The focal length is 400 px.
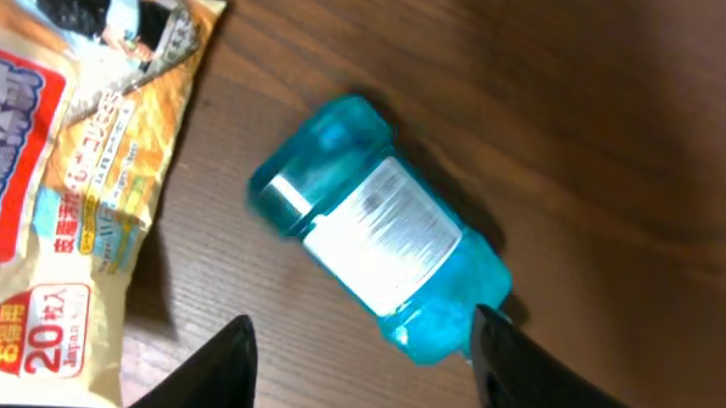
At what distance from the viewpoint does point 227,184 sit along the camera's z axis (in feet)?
0.695

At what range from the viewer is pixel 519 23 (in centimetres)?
22.8

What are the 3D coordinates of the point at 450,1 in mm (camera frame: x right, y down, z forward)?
(49, -114, 221)

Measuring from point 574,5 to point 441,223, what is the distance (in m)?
0.166

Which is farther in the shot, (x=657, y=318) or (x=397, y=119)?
(x=657, y=318)

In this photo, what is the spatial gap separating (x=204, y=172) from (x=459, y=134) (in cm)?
14.4

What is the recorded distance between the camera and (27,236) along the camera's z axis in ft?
0.522

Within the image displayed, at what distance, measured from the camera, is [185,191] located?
209 mm

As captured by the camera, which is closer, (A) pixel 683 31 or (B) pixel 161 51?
(B) pixel 161 51

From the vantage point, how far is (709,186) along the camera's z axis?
25.1cm

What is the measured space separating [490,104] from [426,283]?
0.118 meters

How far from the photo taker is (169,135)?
0.194 m

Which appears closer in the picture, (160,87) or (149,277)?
(160,87)

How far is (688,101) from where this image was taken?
245mm

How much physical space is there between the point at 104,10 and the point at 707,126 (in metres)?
0.335

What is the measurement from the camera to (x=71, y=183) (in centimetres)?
17.2

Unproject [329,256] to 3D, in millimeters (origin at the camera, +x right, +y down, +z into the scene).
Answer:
(-14, 22, 167)

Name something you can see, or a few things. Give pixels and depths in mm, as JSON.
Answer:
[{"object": "yellow snack bag", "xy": [78, 166], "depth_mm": 173}, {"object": "white label", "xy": [375, 232], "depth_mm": 165}]
